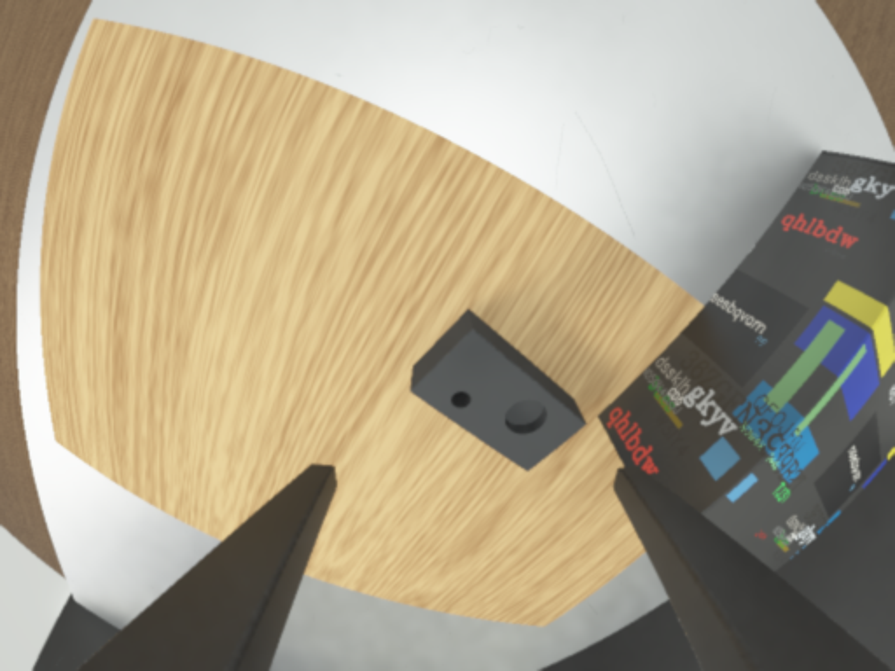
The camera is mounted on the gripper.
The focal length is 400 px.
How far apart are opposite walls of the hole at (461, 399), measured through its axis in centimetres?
0.7
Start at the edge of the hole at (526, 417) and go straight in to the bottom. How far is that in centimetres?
0.6
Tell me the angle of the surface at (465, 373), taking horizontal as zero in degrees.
0
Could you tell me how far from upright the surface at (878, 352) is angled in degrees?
90
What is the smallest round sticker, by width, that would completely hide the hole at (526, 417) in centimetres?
1.6
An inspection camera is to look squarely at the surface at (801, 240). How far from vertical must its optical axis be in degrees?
90
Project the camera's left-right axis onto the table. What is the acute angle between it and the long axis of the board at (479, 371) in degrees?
42
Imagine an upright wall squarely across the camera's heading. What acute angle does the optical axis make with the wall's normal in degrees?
65
